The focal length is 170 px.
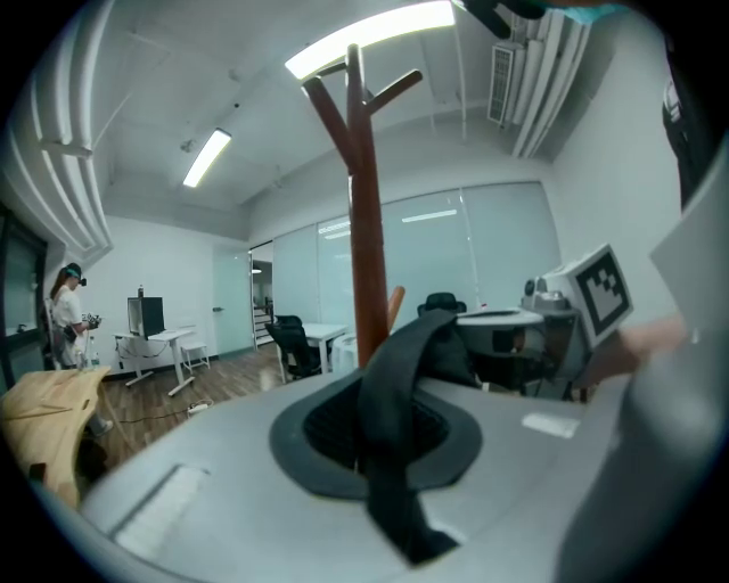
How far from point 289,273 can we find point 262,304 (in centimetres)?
161.2

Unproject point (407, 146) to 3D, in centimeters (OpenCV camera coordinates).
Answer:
(62.3, -218.7, 216.9)

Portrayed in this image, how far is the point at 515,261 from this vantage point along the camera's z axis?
1.68 meters

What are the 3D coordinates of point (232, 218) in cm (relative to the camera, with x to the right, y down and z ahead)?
(-313.6, -165.8, 329.0)

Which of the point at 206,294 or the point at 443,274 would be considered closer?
the point at 443,274

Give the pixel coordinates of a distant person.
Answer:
(65, 309)

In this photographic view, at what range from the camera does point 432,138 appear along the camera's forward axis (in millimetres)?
2015

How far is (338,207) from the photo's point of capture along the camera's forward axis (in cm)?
262.2

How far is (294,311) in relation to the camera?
2956 mm

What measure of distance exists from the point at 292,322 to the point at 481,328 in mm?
1892

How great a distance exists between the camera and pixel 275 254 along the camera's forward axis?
3219 mm

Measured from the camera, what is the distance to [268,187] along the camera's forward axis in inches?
123.99

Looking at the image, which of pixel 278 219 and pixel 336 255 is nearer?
pixel 336 255

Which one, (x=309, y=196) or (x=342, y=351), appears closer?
(x=342, y=351)

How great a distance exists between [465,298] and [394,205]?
1566 mm

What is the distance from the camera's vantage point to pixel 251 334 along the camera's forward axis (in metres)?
3.69

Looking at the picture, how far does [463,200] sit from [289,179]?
3.24m

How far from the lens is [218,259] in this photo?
3002 mm
